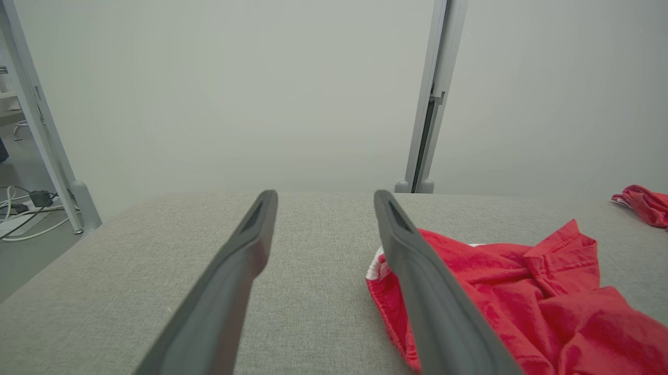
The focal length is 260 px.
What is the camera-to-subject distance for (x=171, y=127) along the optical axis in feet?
2.415

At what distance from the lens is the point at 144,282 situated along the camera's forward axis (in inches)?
10.19

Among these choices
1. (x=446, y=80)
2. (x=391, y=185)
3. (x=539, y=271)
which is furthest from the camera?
(x=391, y=185)

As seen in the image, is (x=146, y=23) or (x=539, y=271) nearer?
(x=539, y=271)

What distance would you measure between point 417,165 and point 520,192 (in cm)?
37.5

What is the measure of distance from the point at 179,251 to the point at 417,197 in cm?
38.3

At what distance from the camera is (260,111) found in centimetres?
71.4

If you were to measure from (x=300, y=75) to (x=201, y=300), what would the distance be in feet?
2.315

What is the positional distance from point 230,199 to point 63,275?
0.226 meters

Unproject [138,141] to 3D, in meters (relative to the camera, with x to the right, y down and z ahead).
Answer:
(-0.592, -0.172, 0.755)

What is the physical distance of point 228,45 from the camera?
0.636 m

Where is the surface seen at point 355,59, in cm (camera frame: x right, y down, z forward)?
(5.8, -36.0, 65.0)

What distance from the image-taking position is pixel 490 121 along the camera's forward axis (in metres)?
0.730

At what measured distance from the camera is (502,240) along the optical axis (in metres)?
0.328

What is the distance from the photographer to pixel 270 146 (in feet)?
2.496

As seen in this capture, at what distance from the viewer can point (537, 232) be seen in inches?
13.63

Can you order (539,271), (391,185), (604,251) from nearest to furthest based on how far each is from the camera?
(539,271)
(604,251)
(391,185)

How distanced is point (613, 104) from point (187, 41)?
1.209m

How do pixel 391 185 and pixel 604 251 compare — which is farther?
pixel 391 185

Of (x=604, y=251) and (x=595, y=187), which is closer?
(x=604, y=251)

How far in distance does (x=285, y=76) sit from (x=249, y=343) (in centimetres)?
64.6

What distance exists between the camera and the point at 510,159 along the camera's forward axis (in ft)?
2.586

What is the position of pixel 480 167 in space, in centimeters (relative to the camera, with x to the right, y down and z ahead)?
(47.4, -9.6, 80.4)
